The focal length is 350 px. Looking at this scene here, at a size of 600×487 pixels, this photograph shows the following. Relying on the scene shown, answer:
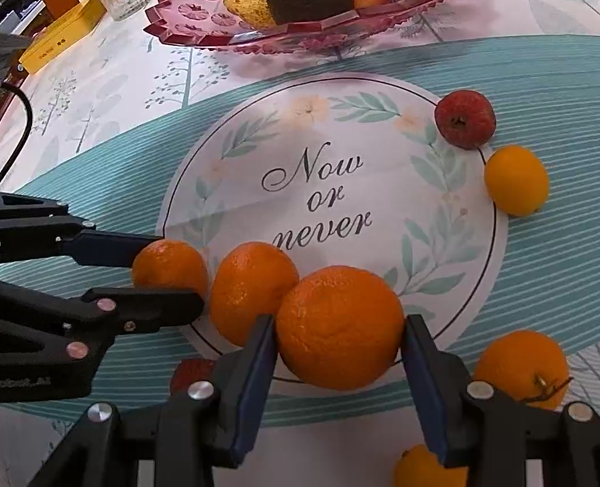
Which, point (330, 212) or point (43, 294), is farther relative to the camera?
point (330, 212)

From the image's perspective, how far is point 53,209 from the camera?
155 millimetres

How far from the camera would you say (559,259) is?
0.451 feet

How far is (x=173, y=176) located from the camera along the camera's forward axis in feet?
0.734

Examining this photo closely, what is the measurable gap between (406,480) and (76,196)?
298 millimetres

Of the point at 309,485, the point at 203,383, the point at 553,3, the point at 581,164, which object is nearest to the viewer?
the point at 203,383

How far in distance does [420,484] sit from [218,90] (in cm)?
27.8

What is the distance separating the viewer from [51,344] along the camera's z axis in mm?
86

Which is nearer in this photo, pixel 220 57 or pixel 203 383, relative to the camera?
pixel 203 383

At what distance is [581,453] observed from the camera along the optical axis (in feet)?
0.147

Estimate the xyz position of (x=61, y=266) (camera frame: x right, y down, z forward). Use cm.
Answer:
(-18.5, 1.9, 22.4)

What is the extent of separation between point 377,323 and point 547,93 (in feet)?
0.662

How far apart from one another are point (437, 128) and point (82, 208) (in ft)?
0.871

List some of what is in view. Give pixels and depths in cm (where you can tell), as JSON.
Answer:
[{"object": "red lychee-like fruit", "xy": [465, 119], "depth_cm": 15.6}, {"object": "small yellow-orange fruit", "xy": [517, 179], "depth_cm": 13.4}, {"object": "pink glass fruit tray", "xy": [200, 9]}]

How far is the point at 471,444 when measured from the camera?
2.38 inches

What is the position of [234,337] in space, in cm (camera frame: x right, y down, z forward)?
(-2.7, 3.9, 14.0)

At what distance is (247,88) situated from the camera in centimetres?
24.3

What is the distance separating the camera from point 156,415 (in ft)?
0.248
